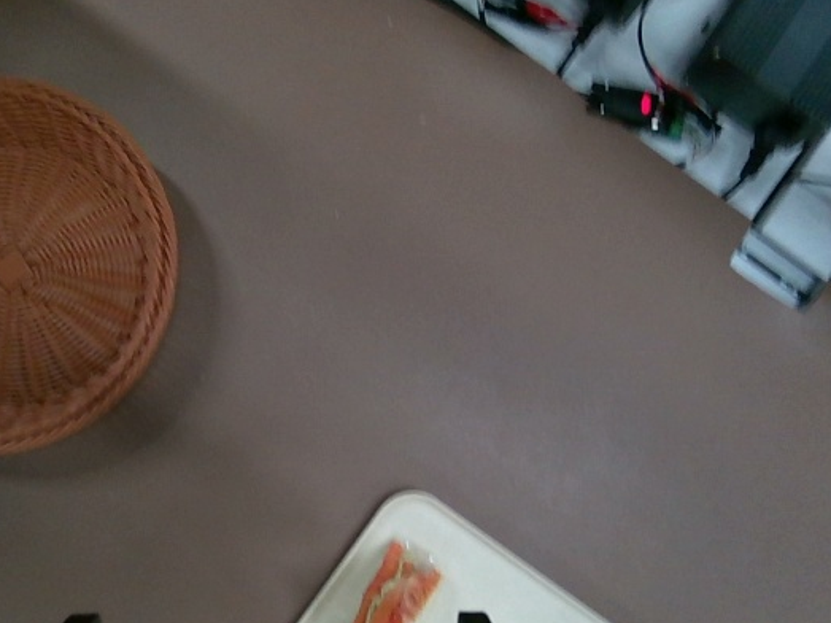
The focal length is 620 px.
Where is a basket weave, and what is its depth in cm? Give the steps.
Position in the image: (18, 247)
Endpoints: (15, 80), (15, 452)
Span in pixels = 452 - 80 = 372 px
Real span ≈ 28.8 cm
Depth = focal length · real span / span in pixels = 620 · 28.8 / 372 = 48.0 cm
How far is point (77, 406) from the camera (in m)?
0.478
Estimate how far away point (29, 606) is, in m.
0.512
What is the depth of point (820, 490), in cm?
53.5
